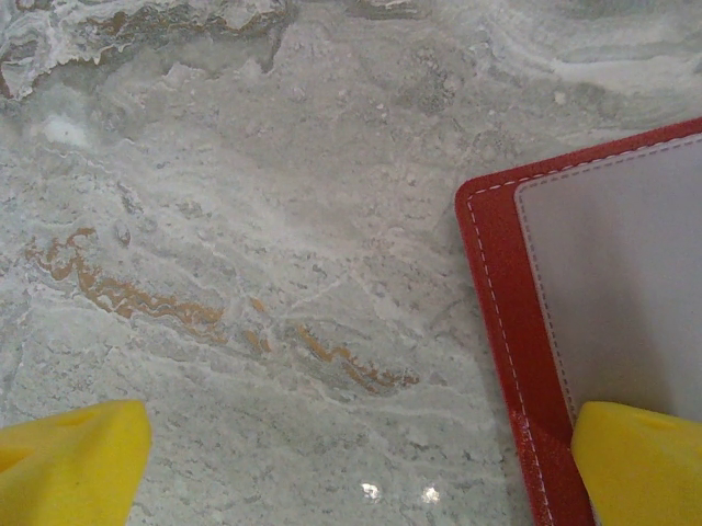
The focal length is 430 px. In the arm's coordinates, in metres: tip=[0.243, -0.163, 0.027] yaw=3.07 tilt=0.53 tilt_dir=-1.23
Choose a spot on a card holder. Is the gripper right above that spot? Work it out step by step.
Card holder: pixel (614, 285)
Spot straight below the gripper: (375, 406)
Offset right in the picture ≈ 0.054 m
Offset up in the picture ≈ 0.030 m
Picture right, in the arm's axes = (cos(yaw), sin(yaw)) = (cos(3.07), sin(3.07)) = (-0.997, 0.072)
Picture up, in the arm's axes = (-sin(yaw), cos(yaw)) = (-0.072, -0.997)
Move = offset right × picture right + offset up × picture up = 0.054 × (-0.997, 0.072) + 0.030 × (-0.072, -0.997) = (-0.056, -0.026) m
New position = tip + move = (0.243, -0.163) + (-0.056, -0.026) = (0.187, -0.189) m
Length of the move = √((-0.056)² + (-0.026)²) = 0.062 m
Lined up (within 0.02 m)? 0.062 ≥ 0.02, so no
